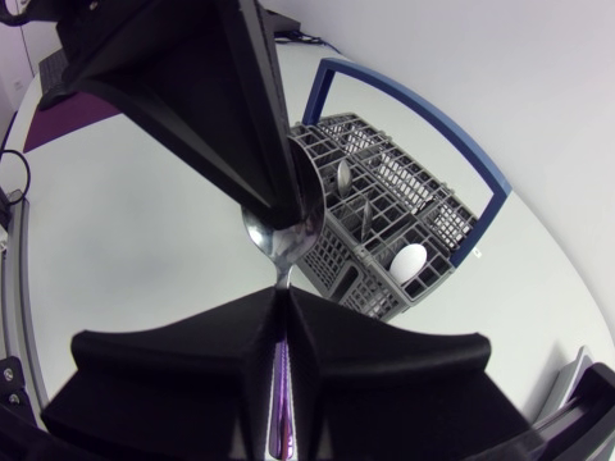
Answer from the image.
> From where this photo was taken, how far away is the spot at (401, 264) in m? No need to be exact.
approximately 0.21 metres
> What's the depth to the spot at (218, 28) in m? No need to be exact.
approximately 0.06 metres
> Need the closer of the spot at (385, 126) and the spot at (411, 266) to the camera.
the spot at (411, 266)
